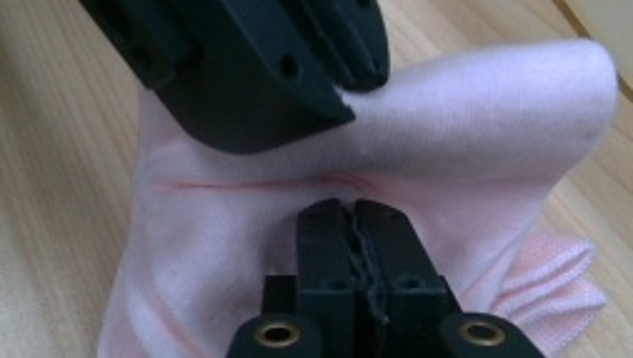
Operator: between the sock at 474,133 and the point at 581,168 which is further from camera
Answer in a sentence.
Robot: In terms of distance to the camera, between the sock at 474,133 and the point at 581,168 the larger belongs to the point at 581,168.
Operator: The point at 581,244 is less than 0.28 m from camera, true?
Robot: Yes.
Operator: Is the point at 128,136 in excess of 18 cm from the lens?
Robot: No.
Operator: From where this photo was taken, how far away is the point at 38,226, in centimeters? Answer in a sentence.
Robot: The point at 38,226 has a depth from the camera of 11.4 cm.
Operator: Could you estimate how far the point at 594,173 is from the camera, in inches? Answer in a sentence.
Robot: The camera sees the point at 594,173 at a depth of 5.8 in.
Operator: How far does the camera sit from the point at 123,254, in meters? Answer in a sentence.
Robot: Relative to the camera, the point at 123,254 sits at a depth of 0.112 m.
